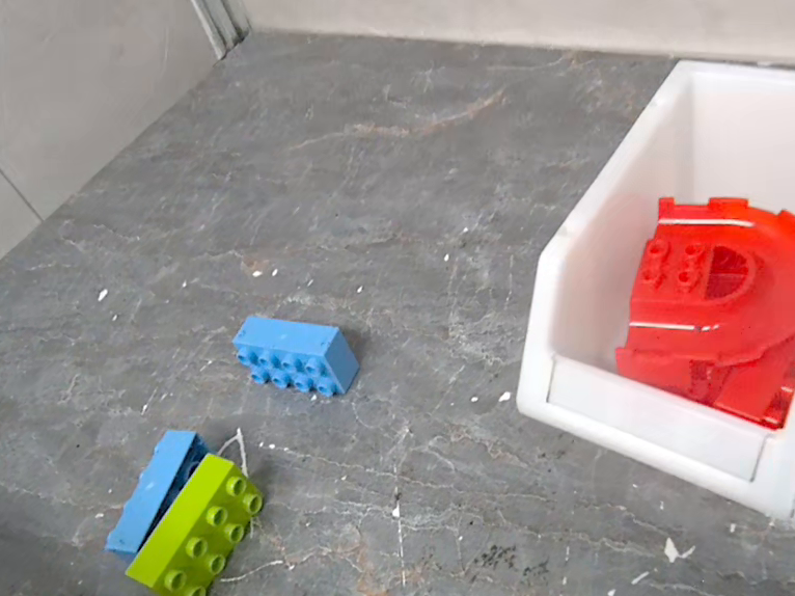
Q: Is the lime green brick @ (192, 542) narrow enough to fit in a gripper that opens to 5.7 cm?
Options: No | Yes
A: Yes
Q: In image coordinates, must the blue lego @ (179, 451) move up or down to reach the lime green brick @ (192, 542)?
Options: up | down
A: down
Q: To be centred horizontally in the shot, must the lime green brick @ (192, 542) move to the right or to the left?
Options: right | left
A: right
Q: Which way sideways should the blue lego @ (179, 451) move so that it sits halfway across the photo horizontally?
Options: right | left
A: right
